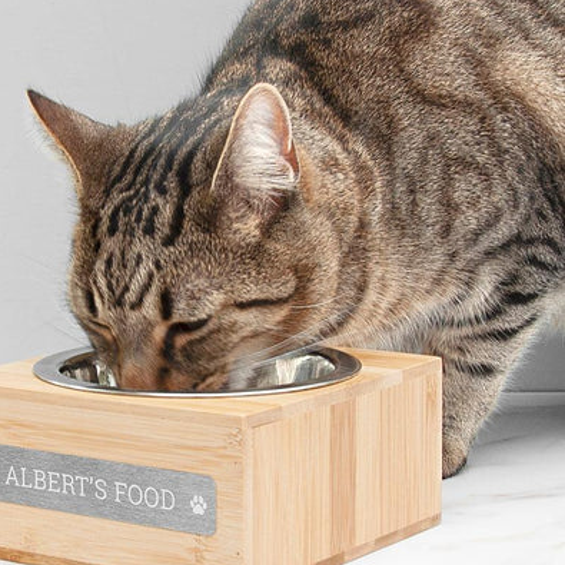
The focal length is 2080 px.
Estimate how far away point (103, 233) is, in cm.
94.1
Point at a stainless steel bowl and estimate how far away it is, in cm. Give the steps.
Pixel: (256, 379)
Opposite edges: (36, 374), (359, 368)
Span in pixels = √((359 − 36)² + (374 − 368)²) = 323 px
Actual span ≈ 15.1 cm
Distance = focal length × actual span ÷ span in pixels = 2080 × 15.1 ÷ 323 = 97.2 cm
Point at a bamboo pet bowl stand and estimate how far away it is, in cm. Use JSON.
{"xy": [192, 475], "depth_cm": 84.9}
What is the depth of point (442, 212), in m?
1.028
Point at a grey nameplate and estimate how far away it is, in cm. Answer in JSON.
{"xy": [93, 488], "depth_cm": 87.8}
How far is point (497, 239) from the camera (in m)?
1.041
